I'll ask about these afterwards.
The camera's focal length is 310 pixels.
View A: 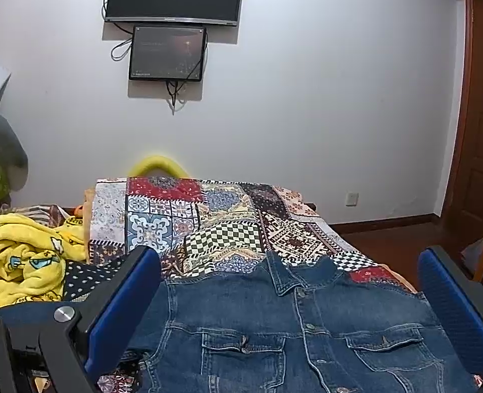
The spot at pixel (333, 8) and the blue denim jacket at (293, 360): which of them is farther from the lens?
It's the spot at pixel (333, 8).

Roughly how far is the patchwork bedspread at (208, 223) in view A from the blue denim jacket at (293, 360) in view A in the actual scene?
I'd say 0.52 meters.

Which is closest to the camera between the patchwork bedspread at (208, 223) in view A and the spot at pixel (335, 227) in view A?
It's the patchwork bedspread at (208, 223) in view A.

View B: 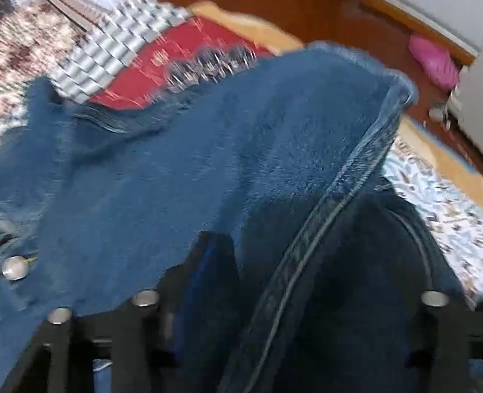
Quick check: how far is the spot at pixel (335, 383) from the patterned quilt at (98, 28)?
My estimate is 0.39 meters.

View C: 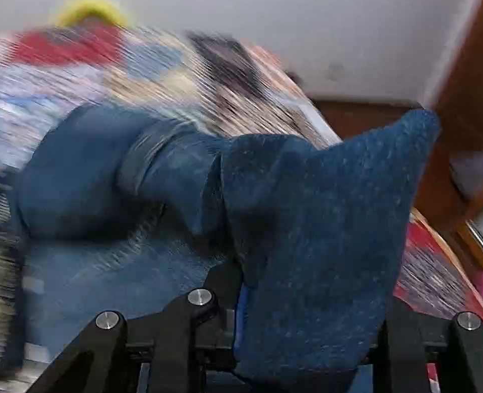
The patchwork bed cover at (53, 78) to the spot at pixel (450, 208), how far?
I'd say 1.58 meters.

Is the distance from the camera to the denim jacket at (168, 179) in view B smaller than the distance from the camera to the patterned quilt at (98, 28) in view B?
Yes

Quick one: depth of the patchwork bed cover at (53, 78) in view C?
Roughly 0.43 meters.

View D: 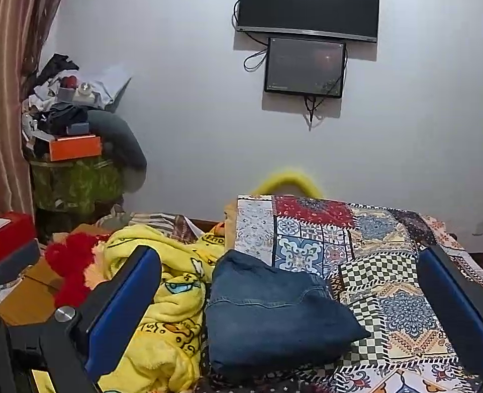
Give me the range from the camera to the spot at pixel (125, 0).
Close to 1.50 meters.

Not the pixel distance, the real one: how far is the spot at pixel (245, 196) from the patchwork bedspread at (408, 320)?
They're about 0.60 meters apart.

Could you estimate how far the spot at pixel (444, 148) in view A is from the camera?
Roughly 2.07 meters.

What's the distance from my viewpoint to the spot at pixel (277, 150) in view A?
The camera is 1.81 meters from the spot at pixel (277, 150) in view A.

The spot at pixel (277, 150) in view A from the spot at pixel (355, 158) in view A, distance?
Roughly 0.55 meters.

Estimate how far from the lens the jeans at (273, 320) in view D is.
0.45 meters.

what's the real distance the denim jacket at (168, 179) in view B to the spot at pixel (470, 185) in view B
Roughly 0.23 meters.

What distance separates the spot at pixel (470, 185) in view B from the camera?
It's roughly 0.20 meters from the lens.

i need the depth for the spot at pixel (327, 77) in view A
1.70 meters.

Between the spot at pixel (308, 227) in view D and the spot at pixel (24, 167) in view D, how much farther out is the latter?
0.53 meters more distance.

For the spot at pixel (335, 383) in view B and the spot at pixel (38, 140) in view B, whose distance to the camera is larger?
The spot at pixel (38, 140) in view B is further.

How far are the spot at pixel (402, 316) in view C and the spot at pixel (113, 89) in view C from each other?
They're about 0.52 meters apart.

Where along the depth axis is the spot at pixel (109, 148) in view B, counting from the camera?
Its depth is about 0.19 meters.

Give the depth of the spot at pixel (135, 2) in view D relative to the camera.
It's 1.49 meters away.

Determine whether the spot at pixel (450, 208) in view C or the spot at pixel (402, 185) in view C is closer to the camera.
Closer: the spot at pixel (402, 185) in view C

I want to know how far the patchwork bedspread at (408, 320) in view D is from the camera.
Maybe 0.48 meters.

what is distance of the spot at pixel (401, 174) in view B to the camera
Around 0.18 meters.

